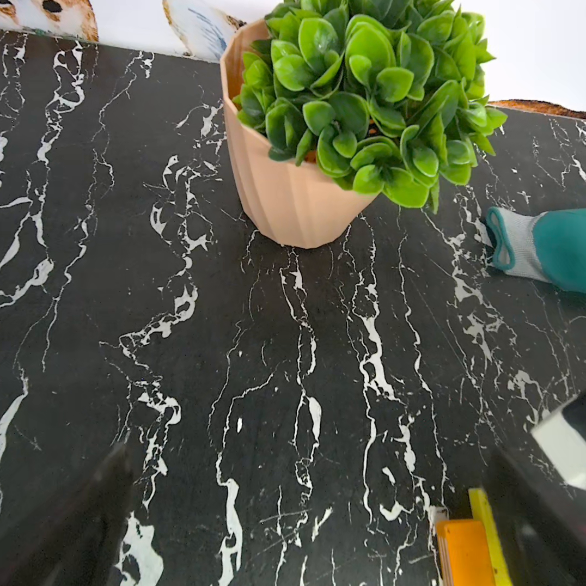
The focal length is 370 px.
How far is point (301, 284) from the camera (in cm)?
30.6
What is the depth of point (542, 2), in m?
0.390
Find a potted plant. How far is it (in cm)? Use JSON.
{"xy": [359, 111], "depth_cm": 17.5}
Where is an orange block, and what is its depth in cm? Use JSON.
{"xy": [468, 547], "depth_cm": 23.0}
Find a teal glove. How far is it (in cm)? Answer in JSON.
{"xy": [566, 248], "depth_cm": 35.1}
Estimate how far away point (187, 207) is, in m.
0.314
